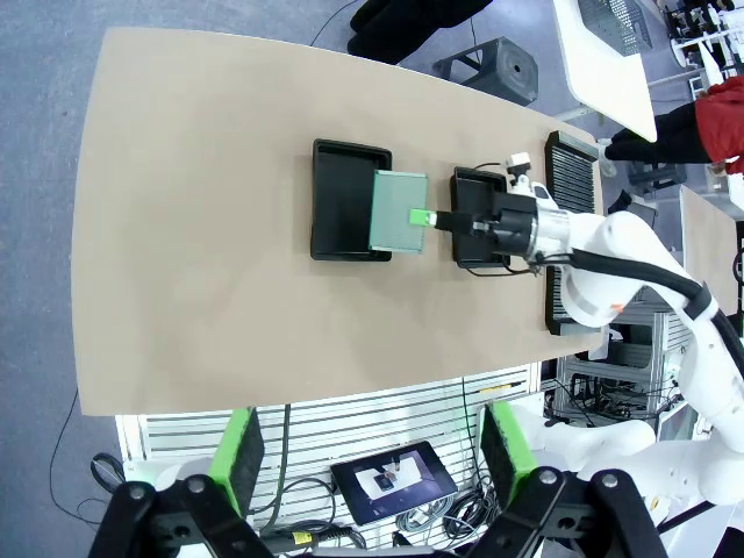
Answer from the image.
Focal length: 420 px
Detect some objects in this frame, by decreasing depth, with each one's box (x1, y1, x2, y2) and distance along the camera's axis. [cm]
- black stool: [628, 162, 687, 192]; 251.6 cm
- black stool: [434, 37, 538, 106]; 150.3 cm
- white table: [552, 0, 657, 142]; 110.1 cm
- black ribbed rack: [545, 131, 599, 335]; 92.7 cm
- black plastic tray: [450, 167, 509, 269]; 80.3 cm
- black tablet: [330, 442, 457, 525]; 79.1 cm
- black plastic tray: [310, 140, 392, 262]; 67.3 cm

